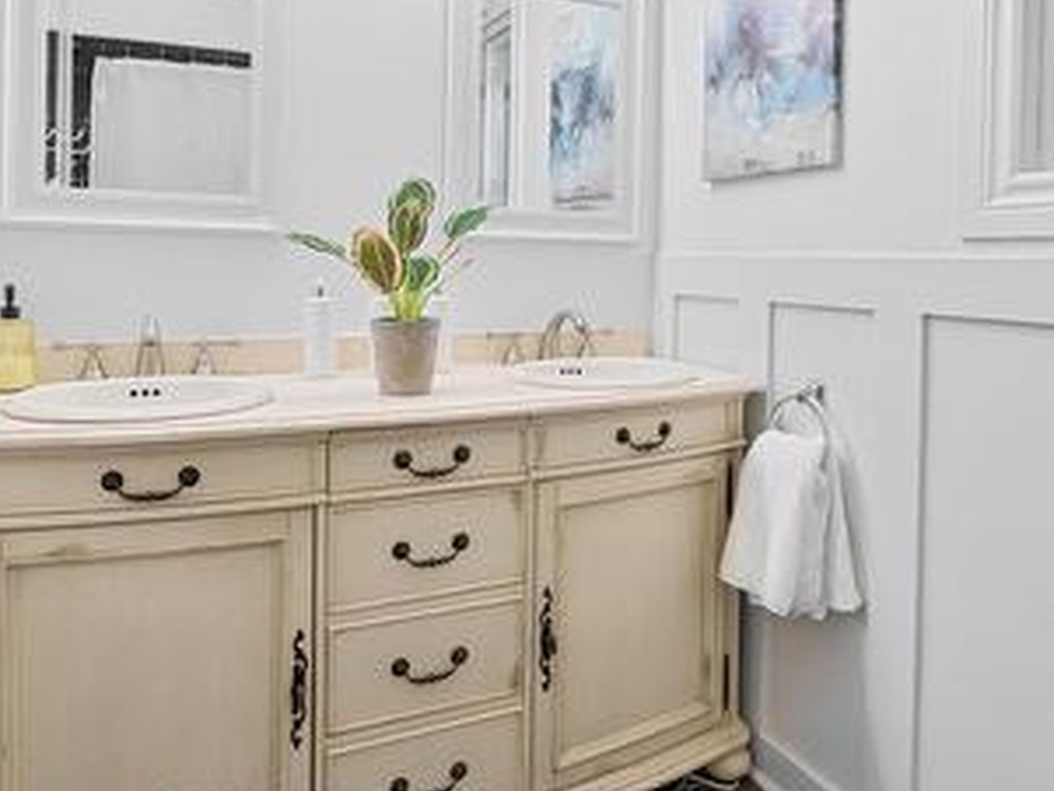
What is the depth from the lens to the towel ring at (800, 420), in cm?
166.3
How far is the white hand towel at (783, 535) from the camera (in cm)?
154.9
